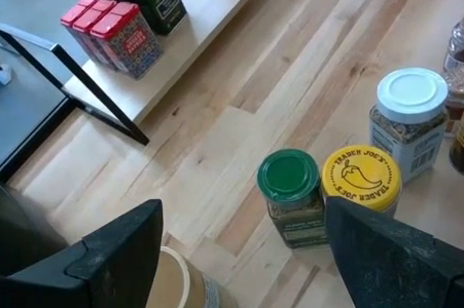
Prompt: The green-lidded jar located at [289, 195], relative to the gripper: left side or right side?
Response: Right.

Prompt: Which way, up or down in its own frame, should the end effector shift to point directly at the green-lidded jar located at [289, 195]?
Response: Down.

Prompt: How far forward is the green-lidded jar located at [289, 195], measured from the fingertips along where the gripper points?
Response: Approx. 11.2 centimetres.

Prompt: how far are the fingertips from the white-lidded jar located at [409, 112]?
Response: Approx. 18.7 centimetres.

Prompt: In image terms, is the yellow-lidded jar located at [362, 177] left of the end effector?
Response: No.

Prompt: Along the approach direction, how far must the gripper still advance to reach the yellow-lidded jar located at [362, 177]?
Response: Approx. 10.3 centimetres.

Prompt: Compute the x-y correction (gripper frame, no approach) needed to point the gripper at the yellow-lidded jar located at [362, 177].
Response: 9.0 centimetres to the right; 3.3 centimetres down.

